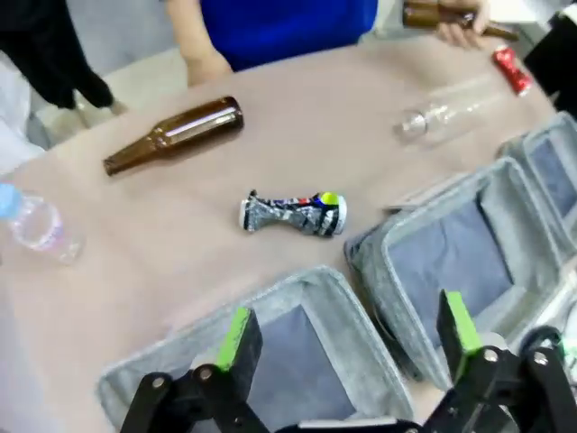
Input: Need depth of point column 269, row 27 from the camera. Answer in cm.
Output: 49.3 cm.
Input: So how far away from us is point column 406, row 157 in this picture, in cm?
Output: 49.4 cm.
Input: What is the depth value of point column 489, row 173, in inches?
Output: 16.2 in.
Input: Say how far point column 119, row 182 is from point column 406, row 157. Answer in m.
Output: 0.431 m.
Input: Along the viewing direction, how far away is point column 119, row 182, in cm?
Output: 40.5 cm.
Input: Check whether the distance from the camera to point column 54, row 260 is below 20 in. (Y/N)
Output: Y.
